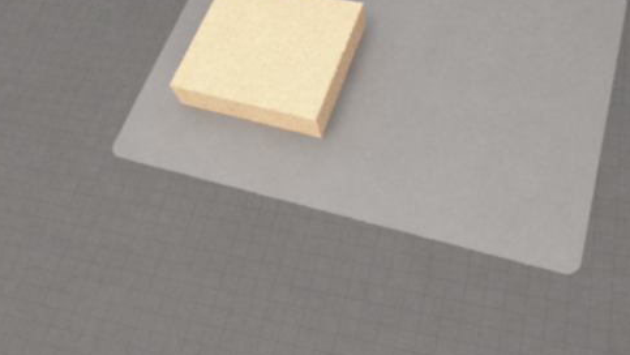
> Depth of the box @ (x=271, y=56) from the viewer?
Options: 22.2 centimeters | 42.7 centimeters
42.7 centimeters
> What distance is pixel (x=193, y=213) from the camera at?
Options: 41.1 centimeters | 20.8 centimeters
41.1 centimeters
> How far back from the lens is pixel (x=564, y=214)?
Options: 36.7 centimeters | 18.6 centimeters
36.7 centimeters
